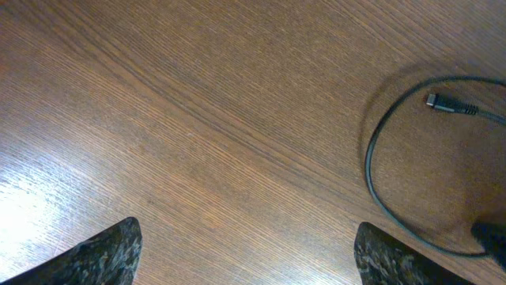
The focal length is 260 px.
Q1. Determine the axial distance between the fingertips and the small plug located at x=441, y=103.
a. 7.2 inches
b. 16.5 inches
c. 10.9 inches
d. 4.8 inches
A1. a. 7.2 inches

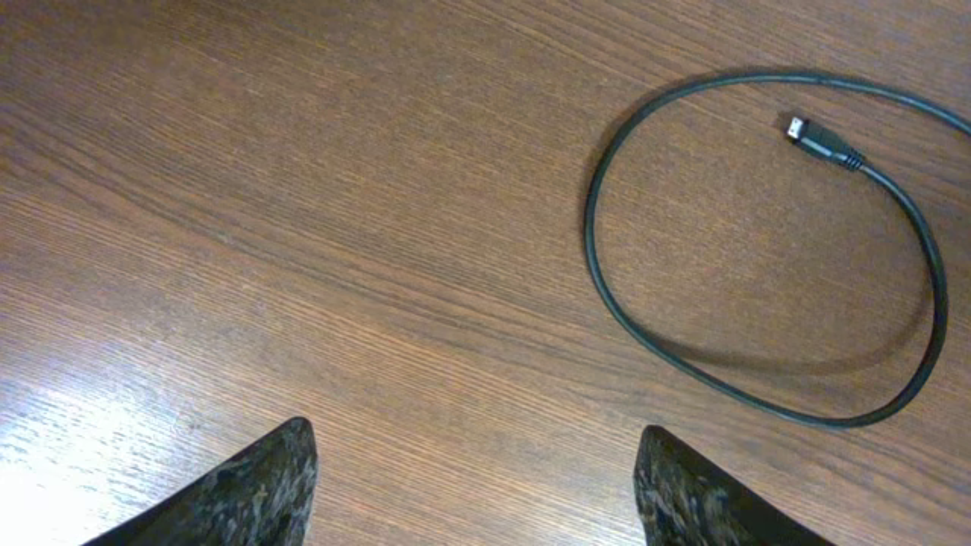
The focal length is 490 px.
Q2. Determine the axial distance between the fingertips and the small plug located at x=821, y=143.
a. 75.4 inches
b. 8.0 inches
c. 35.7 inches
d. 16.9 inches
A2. b. 8.0 inches

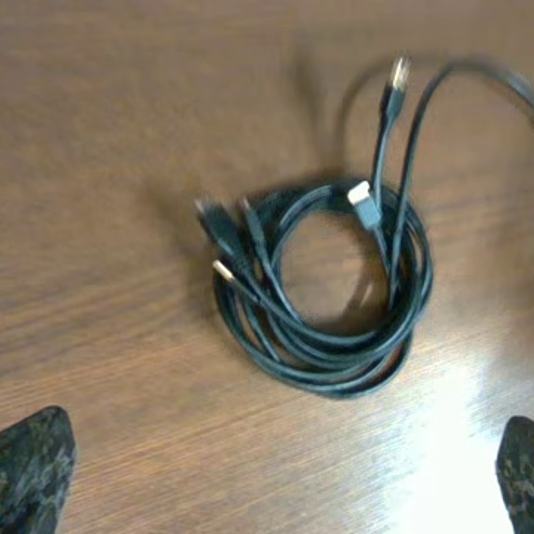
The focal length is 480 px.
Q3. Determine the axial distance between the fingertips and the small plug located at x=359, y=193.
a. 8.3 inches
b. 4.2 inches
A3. a. 8.3 inches

